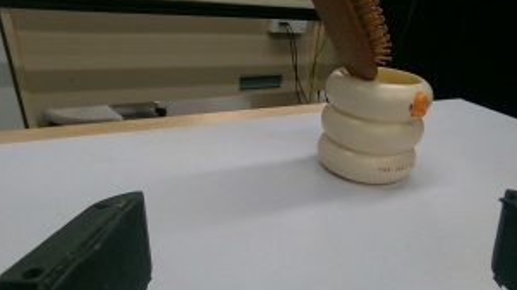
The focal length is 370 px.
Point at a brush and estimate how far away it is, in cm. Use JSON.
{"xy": [354, 21], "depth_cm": 29.1}
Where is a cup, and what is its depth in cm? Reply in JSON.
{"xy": [375, 126], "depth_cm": 33.7}
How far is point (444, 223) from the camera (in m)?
0.318
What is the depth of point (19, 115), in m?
1.233
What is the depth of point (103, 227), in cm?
7.5
